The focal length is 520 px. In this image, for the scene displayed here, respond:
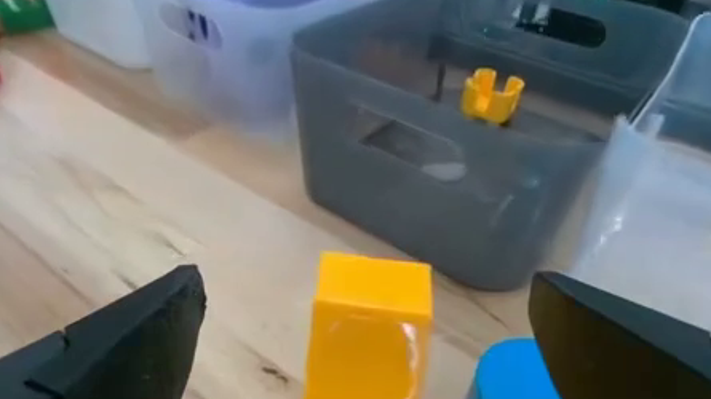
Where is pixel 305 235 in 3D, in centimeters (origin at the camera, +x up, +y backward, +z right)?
(-1.7, -24.9, -2.4)

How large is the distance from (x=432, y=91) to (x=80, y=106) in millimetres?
238

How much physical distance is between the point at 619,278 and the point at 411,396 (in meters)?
0.15

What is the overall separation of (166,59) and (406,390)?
26.8 centimetres

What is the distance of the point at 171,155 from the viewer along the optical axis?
11.47 inches

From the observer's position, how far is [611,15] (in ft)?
1.05

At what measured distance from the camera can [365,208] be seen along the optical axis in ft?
0.81

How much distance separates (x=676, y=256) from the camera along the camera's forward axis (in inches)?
10.41

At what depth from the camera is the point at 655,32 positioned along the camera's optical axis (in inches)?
12.31

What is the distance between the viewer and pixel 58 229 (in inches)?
9.26

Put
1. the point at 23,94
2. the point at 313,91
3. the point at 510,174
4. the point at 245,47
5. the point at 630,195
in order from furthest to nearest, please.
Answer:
the point at 23,94 → the point at 630,195 → the point at 245,47 → the point at 313,91 → the point at 510,174

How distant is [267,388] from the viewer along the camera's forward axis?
183mm

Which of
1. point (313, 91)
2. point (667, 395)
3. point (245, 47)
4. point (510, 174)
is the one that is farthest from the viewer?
point (245, 47)

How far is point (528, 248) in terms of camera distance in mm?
210

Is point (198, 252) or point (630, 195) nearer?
point (198, 252)

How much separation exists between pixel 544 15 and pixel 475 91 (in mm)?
66

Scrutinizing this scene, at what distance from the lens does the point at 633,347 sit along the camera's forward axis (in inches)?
3.12

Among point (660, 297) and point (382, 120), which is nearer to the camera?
point (382, 120)

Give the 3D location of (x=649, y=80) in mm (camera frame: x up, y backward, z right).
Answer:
(72, -325, 176)

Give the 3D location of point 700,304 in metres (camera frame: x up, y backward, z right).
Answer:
(-0.047, -0.240, 0.153)

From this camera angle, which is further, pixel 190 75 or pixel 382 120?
pixel 190 75

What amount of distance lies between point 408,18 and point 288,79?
0.09m

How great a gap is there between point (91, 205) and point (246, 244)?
8.4 centimetres
